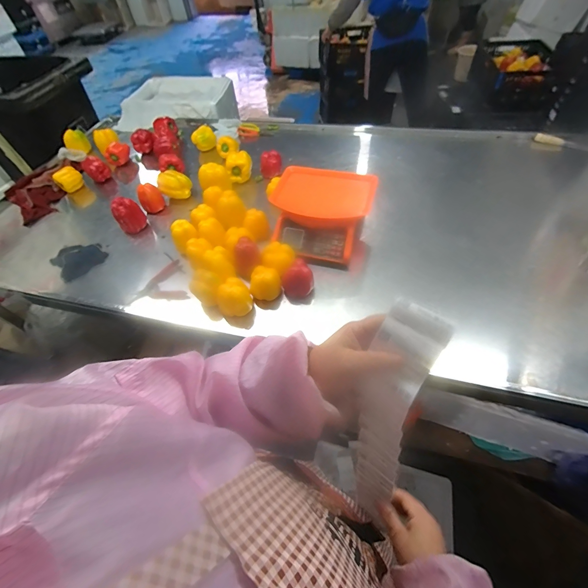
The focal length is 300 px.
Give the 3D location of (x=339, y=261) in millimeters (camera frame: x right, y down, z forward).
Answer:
(123, -89, 817)

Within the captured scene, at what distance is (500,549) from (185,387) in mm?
1264

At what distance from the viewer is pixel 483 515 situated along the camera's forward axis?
40.47 inches

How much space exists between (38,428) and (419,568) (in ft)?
1.38

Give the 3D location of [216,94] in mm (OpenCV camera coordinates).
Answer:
(-374, -964, 1455)

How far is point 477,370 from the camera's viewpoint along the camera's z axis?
1.58 m

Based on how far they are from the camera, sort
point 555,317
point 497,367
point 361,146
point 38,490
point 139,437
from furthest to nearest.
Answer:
1. point 497,367
2. point 555,317
3. point 361,146
4. point 139,437
5. point 38,490

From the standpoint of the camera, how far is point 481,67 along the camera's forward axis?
5.507 ft

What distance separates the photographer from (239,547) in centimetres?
19.7

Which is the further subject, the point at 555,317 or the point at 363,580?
the point at 555,317

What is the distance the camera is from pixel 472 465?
1052 millimetres

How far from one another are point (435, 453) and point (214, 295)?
982 mm

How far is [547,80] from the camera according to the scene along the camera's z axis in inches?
59.19

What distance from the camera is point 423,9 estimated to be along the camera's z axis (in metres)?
1.72

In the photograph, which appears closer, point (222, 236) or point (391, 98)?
point (222, 236)

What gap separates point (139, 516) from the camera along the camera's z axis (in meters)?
0.18

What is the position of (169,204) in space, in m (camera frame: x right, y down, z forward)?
(-0.437, -0.315, 1.055)

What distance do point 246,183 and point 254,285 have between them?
20.81 inches

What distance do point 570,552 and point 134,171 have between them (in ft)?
6.41

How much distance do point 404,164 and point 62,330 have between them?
136.0 cm

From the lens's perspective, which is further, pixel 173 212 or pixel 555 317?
pixel 555 317

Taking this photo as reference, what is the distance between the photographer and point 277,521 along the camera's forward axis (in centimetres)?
23.3

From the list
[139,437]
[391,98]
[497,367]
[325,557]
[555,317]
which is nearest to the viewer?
[139,437]
